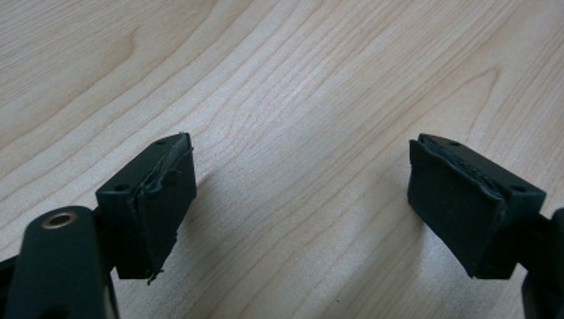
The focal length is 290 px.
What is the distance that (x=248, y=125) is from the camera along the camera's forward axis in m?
0.113

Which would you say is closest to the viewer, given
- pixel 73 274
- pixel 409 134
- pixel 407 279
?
pixel 73 274

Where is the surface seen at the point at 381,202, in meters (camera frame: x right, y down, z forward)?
(0.034, 0.015, 0.100)

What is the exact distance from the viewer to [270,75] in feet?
0.404

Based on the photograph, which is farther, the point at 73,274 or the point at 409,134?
the point at 409,134

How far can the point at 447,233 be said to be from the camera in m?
0.075

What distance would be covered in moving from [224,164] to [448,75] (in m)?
0.102

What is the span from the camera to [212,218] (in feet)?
0.320

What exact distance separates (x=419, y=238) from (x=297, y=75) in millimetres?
79

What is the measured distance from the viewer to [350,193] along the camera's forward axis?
10.1 centimetres

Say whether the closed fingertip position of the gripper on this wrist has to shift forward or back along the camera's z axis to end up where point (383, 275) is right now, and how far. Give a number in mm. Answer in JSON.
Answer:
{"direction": "back", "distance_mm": 24}

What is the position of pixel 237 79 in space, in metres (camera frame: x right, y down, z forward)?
(-0.019, -0.034, 0.122)

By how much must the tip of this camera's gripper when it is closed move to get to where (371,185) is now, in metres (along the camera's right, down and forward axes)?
(0.022, 0.002, -0.011)

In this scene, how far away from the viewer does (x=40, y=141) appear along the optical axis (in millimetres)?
109

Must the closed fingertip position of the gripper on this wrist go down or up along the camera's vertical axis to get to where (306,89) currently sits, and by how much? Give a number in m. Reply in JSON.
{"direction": "up", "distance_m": 0.037}

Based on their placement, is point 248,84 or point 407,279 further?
point 248,84

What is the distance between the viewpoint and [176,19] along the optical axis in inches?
5.41

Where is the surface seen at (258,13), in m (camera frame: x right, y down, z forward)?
(-0.011, -0.071, 0.139)

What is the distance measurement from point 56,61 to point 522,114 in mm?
198

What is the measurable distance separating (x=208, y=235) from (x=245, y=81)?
6.5 cm

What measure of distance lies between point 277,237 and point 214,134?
0.149 ft

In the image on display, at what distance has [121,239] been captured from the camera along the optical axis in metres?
0.063

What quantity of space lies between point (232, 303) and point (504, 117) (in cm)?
12.4

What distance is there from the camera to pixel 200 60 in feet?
0.416

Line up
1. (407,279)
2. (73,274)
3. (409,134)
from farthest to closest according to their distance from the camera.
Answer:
(409,134), (407,279), (73,274)

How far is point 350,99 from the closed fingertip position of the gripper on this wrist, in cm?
3.8

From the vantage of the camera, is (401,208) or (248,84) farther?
(248,84)
